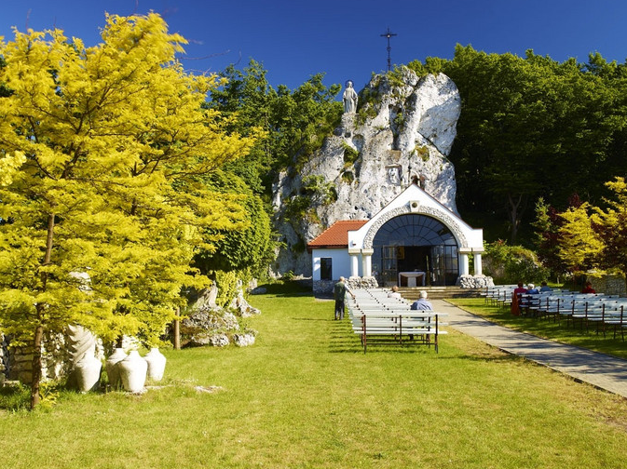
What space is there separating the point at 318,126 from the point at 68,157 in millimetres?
45089

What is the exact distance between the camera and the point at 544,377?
9.66 meters

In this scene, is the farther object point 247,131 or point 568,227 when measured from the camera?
point 568,227

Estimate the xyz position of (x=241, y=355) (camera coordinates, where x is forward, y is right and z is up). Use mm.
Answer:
(12496, -1870, -3136)

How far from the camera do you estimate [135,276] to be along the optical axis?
8487mm

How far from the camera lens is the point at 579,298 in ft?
56.2

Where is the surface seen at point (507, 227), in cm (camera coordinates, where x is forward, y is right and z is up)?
(5095, 2020, 72)

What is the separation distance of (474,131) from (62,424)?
52982 mm

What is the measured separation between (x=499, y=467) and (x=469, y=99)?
55591 millimetres

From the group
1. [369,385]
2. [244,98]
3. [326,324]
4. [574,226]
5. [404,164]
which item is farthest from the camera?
[244,98]

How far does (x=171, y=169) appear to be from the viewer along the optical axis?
1266 centimetres

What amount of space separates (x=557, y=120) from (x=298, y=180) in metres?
26.6

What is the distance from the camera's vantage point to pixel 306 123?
59428mm

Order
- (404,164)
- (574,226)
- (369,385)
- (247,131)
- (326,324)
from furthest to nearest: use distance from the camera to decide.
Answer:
(404,164) → (574,226) → (326,324) → (247,131) → (369,385)

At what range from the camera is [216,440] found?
21.1 feet

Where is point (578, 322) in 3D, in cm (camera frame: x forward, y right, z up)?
(1730, 935, -312)

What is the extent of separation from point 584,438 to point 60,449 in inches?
264

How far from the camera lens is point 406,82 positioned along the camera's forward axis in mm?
50718

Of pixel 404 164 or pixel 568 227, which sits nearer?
pixel 568 227

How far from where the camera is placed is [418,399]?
819 cm

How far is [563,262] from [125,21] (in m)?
29.1

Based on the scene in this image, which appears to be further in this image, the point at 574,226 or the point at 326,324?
the point at 574,226

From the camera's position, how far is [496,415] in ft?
23.9
